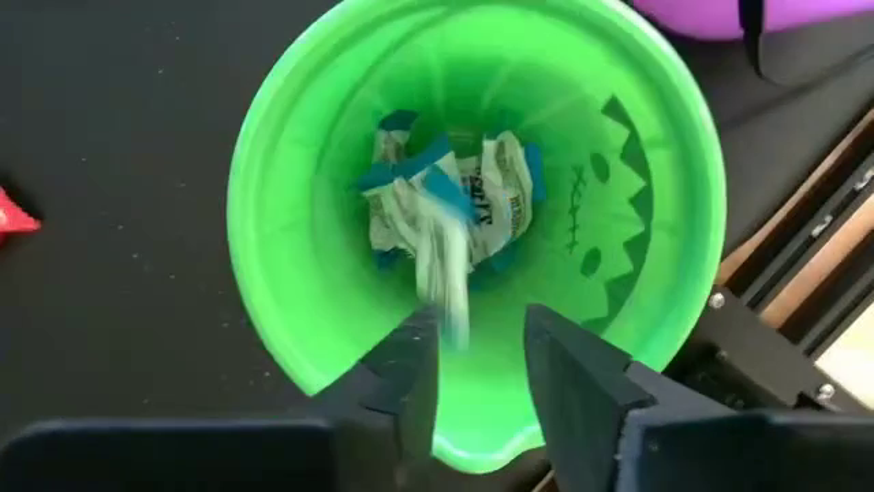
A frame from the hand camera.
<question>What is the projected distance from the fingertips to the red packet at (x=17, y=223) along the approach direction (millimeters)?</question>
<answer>roughly 155 mm</answer>
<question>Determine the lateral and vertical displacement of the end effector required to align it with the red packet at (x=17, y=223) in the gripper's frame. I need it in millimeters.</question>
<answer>left 269 mm and down 24 mm</answer>
